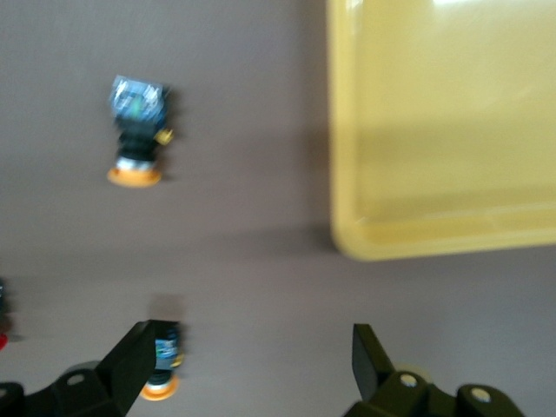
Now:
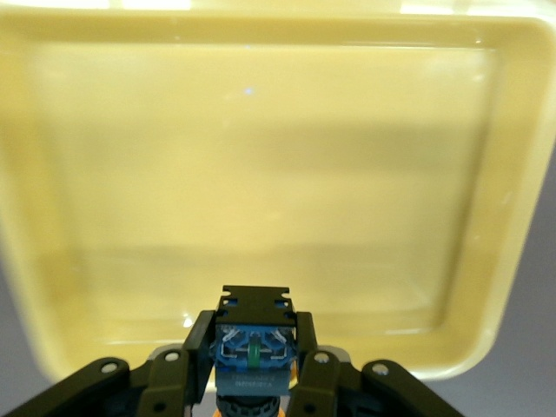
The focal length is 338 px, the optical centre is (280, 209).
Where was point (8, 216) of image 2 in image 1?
[343, 90]
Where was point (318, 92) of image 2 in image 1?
out of view
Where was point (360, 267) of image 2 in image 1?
out of view
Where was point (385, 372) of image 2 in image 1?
on the gripper
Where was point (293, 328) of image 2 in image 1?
on the gripper
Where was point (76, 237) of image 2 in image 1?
[361, 120]
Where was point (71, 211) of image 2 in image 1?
[362, 97]
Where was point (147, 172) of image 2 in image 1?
[428, 57]
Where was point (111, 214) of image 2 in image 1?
[392, 97]
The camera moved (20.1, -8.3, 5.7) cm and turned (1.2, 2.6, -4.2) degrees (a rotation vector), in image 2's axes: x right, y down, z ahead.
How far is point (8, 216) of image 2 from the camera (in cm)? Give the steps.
Match in image 1: (343, 90)
Lens distortion: small
Corrected for the turn = (343, 90) rotated by (-1.2, -2.6, 4.2) degrees = (335, 103)
Shift in x = 335 - 8 = 327 px
Pixels from centre = 335 - 280 = 55 px
Depth = (focal length × move right - pixels from centre × move ahead) / shift = (338 × 20.1 - 55 × 5.7) / 327 = (6793.8 - 313.5) / 327 = 6480.3 / 327 = 19.8 cm
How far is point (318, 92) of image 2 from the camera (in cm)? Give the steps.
Match in image 1: out of view, so can't triangulate
Depth by eye ≈ 20.7 cm
